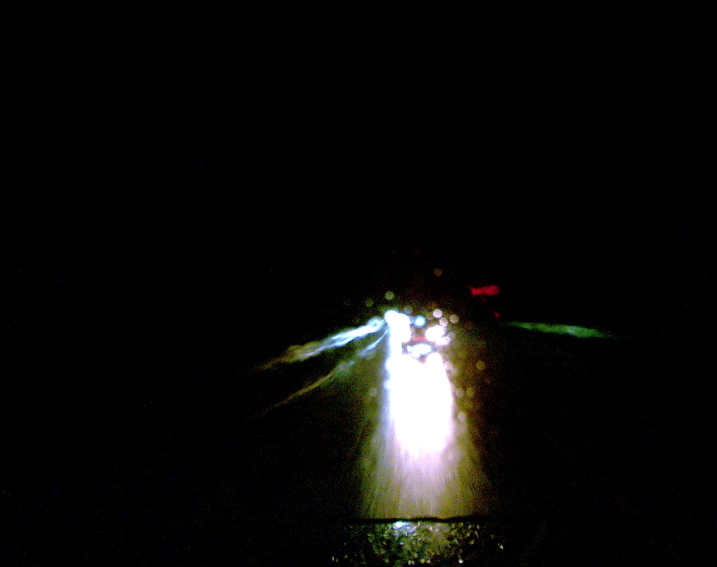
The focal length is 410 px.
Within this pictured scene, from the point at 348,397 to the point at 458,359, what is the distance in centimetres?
625

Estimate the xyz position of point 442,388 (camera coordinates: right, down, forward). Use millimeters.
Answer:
(1824, 2286, 8678)

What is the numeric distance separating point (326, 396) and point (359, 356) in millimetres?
6845

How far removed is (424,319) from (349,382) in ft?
26.2

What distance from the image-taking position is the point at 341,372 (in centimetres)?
1152

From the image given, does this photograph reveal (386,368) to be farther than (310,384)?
Yes

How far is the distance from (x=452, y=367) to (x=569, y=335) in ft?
24.4

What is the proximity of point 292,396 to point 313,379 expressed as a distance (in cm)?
230

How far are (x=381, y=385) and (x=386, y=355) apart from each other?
20.1 feet

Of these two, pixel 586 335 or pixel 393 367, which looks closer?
pixel 393 367

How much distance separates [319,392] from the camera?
8990 mm

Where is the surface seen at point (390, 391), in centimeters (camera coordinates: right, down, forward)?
(68, 231, 857)

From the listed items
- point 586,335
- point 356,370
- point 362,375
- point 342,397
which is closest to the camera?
point 342,397

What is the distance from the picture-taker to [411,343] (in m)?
16.4

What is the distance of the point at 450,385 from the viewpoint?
8.88 metres

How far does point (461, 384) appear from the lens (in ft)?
29.3

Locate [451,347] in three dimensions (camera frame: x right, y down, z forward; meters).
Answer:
(4.09, 2.83, 17.57)

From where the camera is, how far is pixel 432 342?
17324 mm

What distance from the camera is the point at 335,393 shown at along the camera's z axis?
878 centimetres

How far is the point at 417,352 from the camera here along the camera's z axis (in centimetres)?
1642

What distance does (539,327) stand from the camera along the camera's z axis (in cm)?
2018

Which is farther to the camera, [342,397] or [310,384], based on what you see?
[310,384]

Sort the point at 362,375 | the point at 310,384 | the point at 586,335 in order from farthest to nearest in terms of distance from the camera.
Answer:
the point at 586,335 > the point at 362,375 > the point at 310,384
